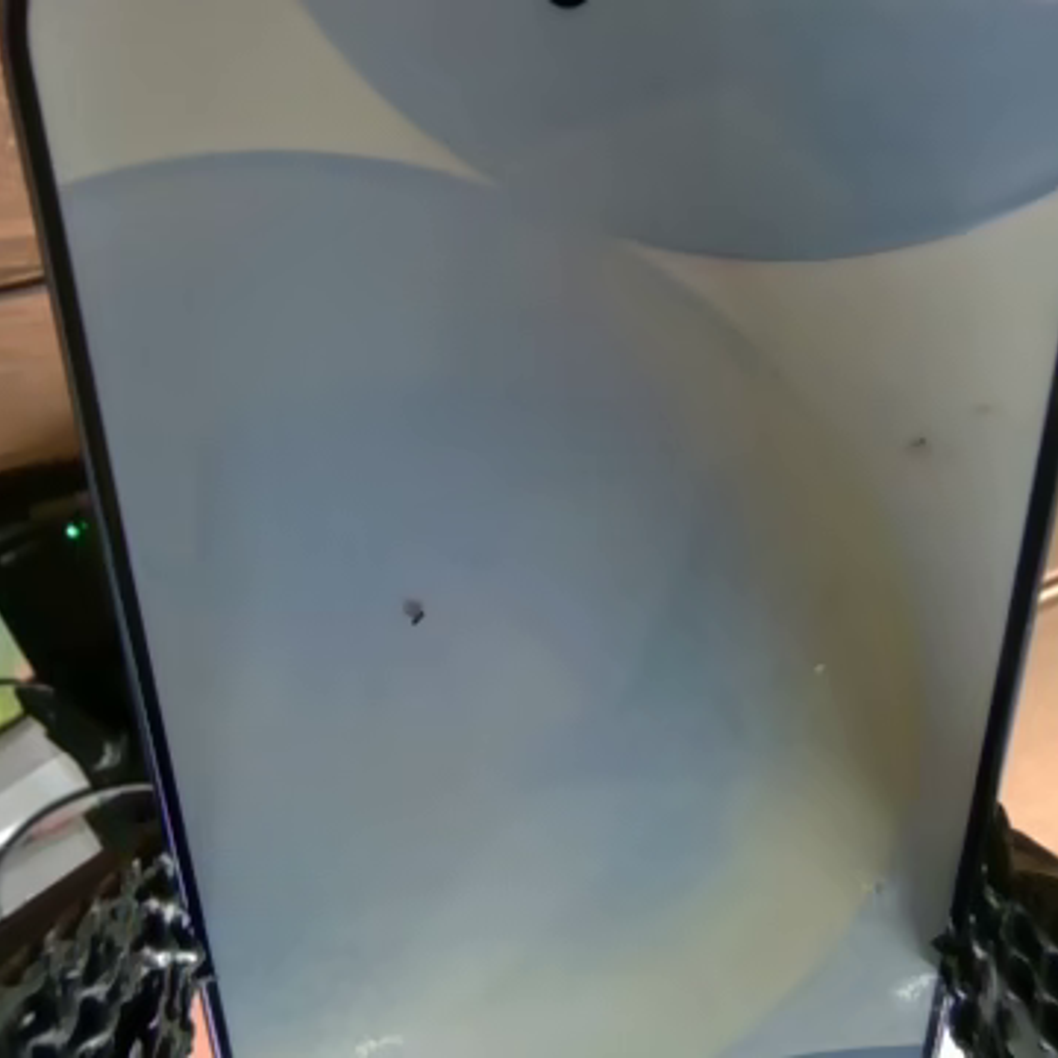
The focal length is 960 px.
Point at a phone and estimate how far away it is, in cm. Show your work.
Pixel: (565, 589)
Opposite edges: (104, 529), (1050, 529)
Size in pixels = 1050 − 104 = 946 px
Real size ≈ 7.9 cm
Distance = focal length × real size ÷ size in pixels = 960 × 7.9 ÷ 946 = 8.0 cm
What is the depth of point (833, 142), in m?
0.069
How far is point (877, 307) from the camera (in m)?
0.074
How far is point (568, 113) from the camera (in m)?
0.068
